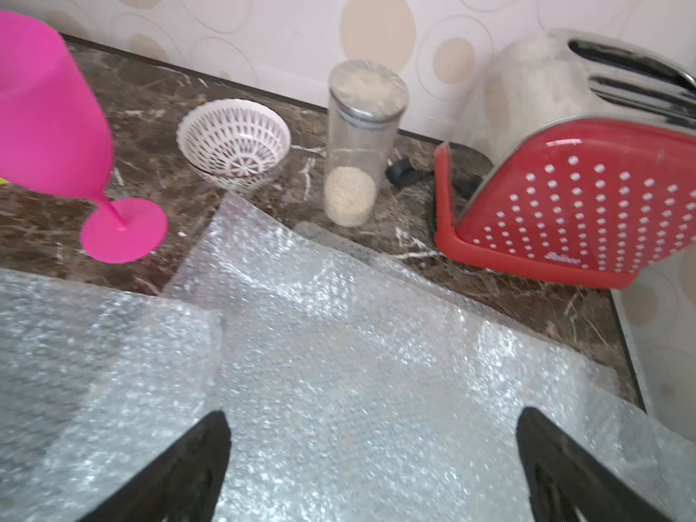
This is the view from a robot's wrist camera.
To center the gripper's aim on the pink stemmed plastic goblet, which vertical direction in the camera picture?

Up.

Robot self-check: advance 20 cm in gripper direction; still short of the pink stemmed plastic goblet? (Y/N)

N.

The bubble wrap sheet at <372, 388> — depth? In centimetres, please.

About 25.8 cm.

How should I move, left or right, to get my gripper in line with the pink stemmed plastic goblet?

Left.

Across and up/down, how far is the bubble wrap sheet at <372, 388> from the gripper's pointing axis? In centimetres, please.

0.1 cm to the left and 12.2 cm down.

